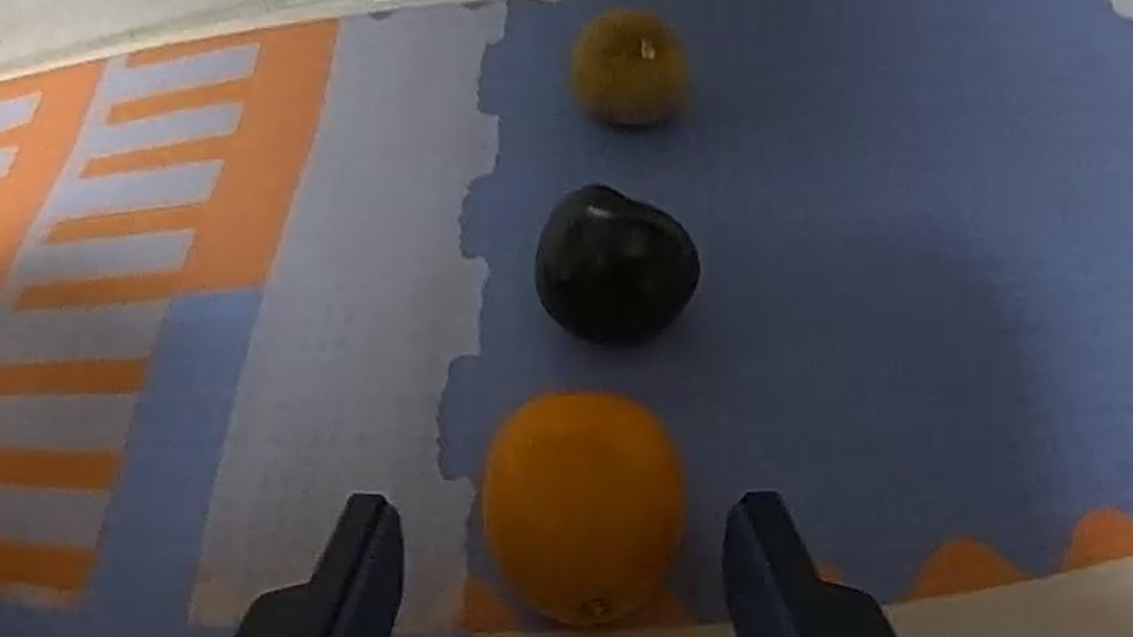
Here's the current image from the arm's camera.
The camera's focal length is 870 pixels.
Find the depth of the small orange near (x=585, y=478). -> That's 4.7in.
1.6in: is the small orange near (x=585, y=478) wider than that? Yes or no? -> no
